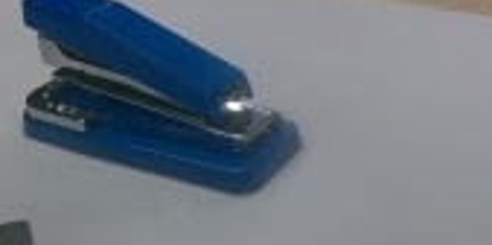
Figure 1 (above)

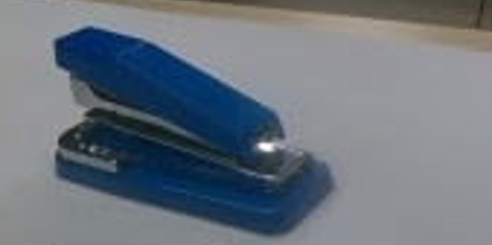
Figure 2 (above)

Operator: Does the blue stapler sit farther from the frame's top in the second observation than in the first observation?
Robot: Yes
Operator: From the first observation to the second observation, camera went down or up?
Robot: Up
